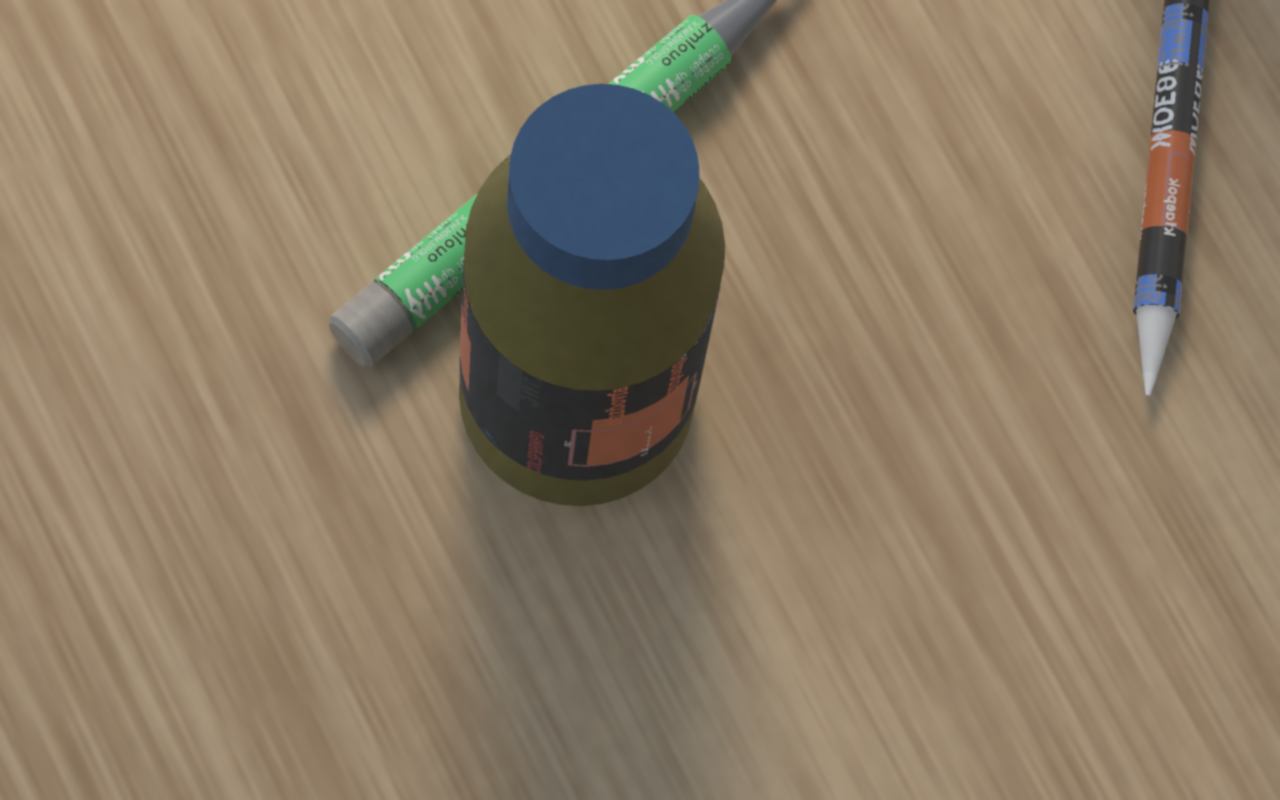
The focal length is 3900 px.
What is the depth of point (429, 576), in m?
0.697
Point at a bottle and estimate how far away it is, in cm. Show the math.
Location: (588, 298)
Opposite edges: (462, 288), (717, 301)
Size in the image = √((717 - 462)² + (301 - 288)²) = 255 px
Actual size ≈ 4.2 cm
Distance from the camera = focal length × actual size / size in the image = 3900 × 4.2 / 255 = 64.2 cm
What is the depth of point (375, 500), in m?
0.701
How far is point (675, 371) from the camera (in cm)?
65.1
